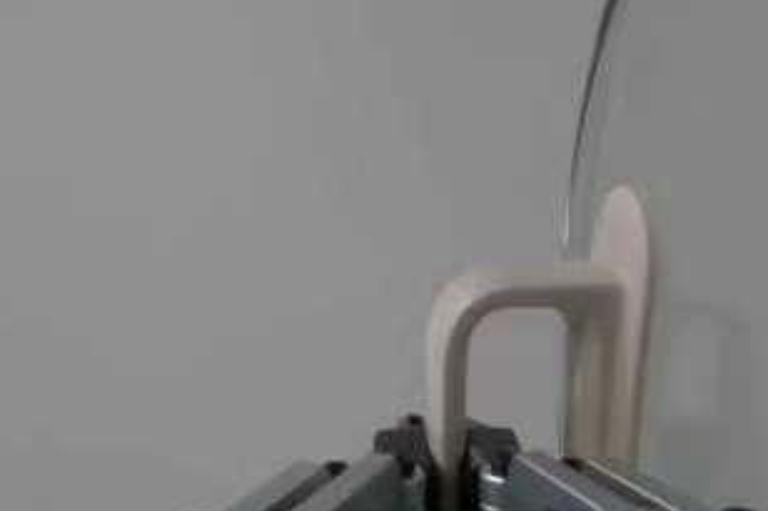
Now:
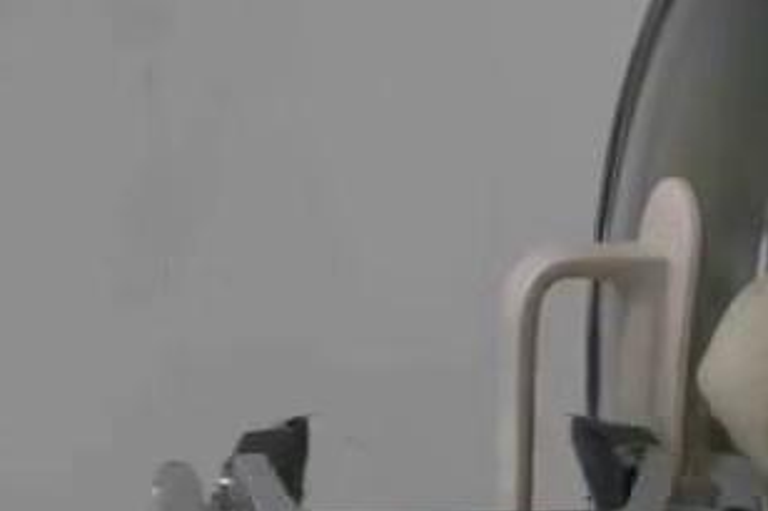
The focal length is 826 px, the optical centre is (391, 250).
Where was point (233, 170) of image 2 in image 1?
out of view
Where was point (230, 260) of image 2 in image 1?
out of view
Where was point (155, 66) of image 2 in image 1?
out of view
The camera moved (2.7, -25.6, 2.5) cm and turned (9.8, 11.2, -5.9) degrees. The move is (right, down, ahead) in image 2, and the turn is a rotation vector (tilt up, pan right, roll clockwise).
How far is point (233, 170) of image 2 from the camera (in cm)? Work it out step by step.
Same point in image 1: out of view, so can't triangulate
Estimated depth: about 51.7 cm
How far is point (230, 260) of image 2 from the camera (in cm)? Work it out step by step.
Same point in image 1: out of view, so can't triangulate
Estimated depth: about 52.4 cm
